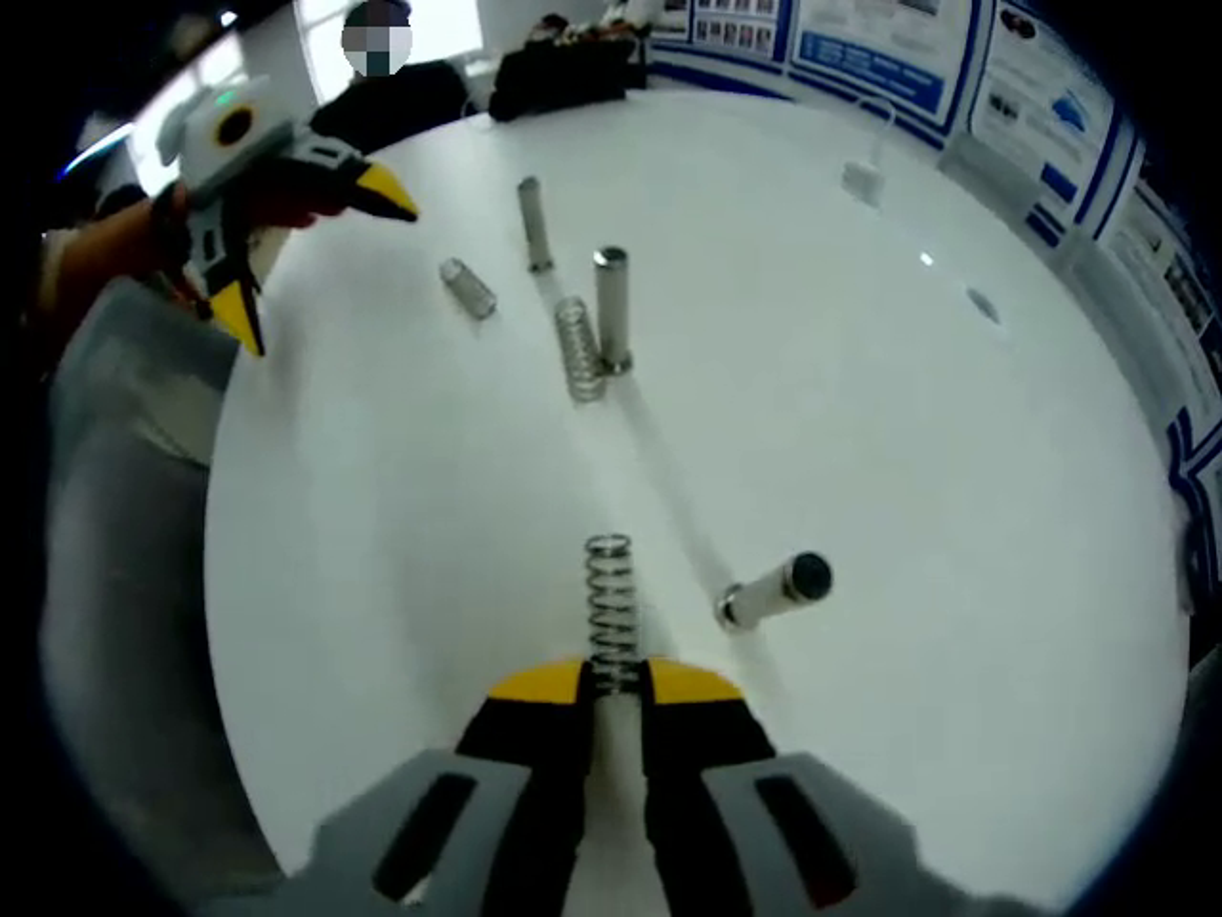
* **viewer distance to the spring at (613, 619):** 125mm.
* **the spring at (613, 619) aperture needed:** 16mm.
